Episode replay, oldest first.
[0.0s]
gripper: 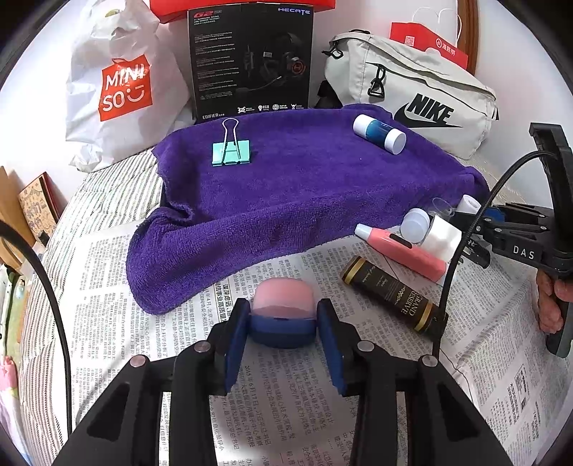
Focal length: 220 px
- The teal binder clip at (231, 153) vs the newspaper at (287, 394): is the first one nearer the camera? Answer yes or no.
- no
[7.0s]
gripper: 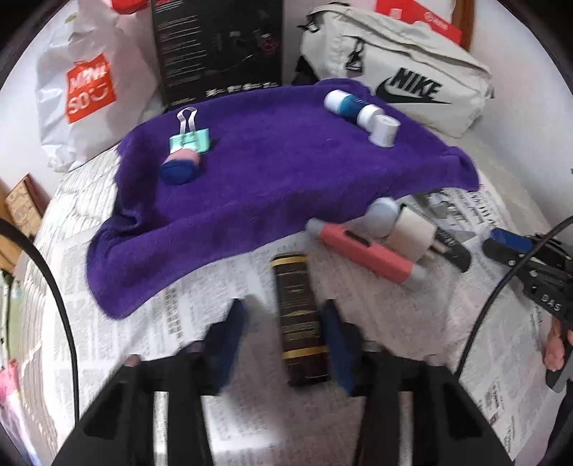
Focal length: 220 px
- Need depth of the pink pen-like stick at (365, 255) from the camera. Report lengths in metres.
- 0.132m
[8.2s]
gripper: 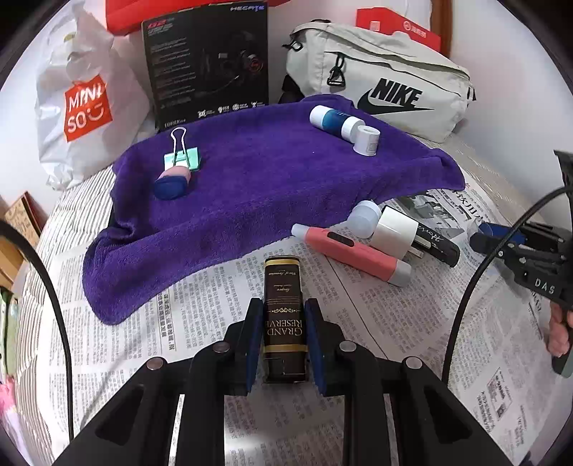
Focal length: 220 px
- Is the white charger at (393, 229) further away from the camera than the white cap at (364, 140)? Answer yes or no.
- no
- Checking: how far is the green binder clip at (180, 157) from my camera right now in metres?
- 0.211m
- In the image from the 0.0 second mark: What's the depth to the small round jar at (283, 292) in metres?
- 0.112m
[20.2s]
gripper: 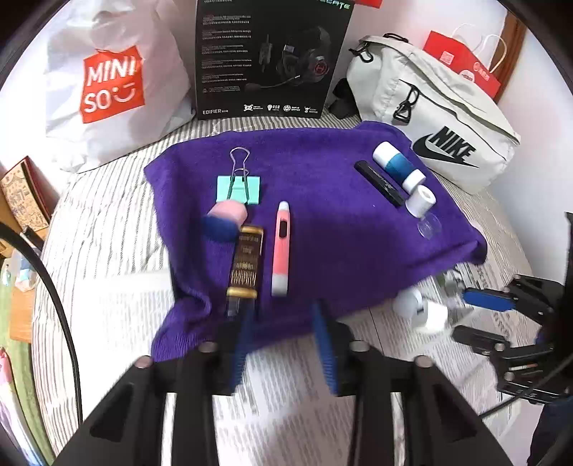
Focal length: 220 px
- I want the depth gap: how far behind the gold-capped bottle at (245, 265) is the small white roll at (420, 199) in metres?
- 0.053m
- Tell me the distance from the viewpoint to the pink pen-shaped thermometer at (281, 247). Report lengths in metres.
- 0.175m
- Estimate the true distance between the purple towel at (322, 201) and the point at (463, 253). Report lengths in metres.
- 0.173m
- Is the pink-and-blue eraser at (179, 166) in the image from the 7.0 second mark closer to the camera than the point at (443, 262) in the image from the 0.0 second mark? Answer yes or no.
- no
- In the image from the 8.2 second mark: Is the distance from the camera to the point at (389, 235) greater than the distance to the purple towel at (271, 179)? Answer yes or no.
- no
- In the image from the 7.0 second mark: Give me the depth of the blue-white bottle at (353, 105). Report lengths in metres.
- 0.223m
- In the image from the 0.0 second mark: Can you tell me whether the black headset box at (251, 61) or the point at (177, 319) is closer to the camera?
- the point at (177, 319)
